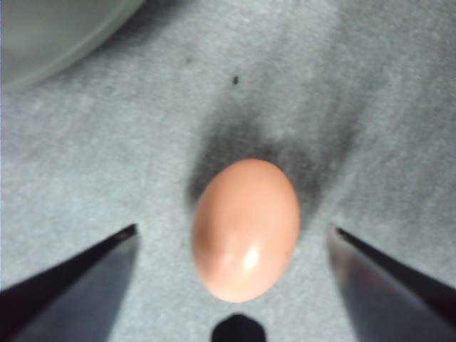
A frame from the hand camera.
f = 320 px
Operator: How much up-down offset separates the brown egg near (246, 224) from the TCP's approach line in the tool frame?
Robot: up by 0.009 m
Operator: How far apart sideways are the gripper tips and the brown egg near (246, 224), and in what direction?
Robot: right by 0.005 m
